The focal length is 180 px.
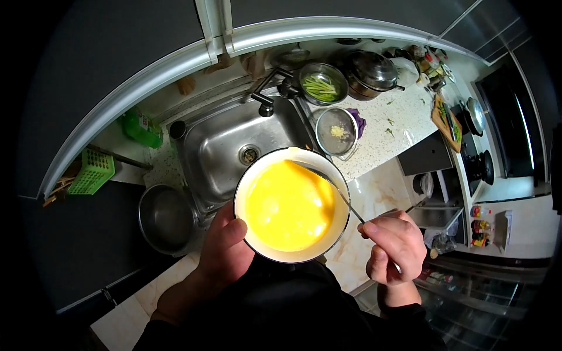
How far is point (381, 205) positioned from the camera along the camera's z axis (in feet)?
5.06

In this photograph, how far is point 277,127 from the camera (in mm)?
899

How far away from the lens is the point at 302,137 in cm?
79.0

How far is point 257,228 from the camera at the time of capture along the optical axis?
185mm

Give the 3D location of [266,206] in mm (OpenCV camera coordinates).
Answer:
(-26, 40, 192)

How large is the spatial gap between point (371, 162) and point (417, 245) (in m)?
0.68

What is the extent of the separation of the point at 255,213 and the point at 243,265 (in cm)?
9.3

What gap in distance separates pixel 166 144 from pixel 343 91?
828 mm

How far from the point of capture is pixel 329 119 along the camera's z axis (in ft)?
2.43

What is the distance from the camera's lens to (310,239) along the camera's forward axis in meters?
0.19

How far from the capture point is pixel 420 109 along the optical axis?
35.25 inches

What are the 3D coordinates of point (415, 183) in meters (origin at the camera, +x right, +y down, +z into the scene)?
(1.303, 0.146, 1.564)

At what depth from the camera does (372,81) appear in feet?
2.16

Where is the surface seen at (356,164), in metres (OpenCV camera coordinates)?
(0.287, -0.021, 0.752)

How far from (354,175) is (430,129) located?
679 millimetres

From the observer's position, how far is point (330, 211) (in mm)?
203
